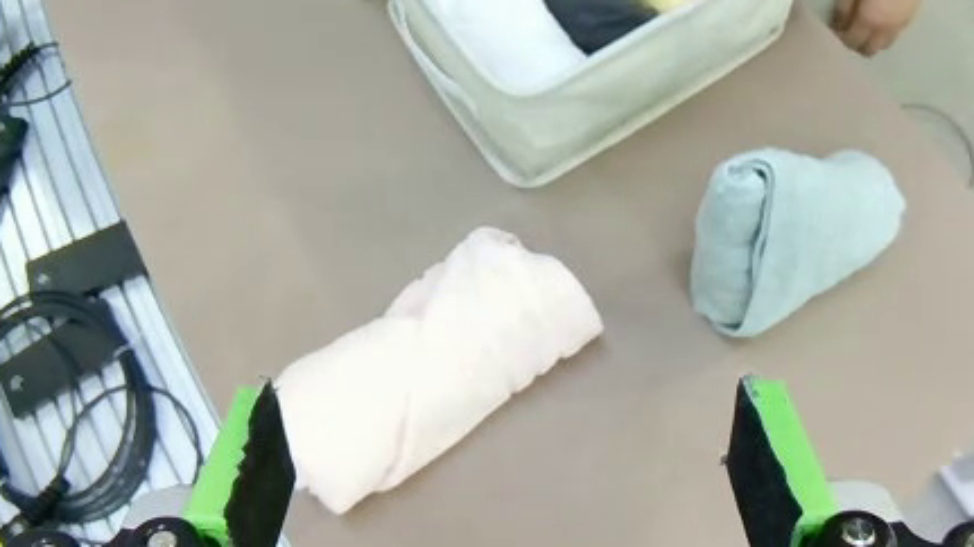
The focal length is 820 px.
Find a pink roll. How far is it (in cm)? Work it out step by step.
Location: (439, 367)
Opposite edges: (386, 313), (472, 430)
Apparent span = √((472 - 386)² + (430 - 313)²) = 145 px
Physical span ≈ 9.4 cm
Depth = focal length × physical span / apparent span = 820 × 9.4 / 145 = 53.2 cm
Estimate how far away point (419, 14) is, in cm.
57.7
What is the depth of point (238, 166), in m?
0.643
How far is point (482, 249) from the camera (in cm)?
54.5
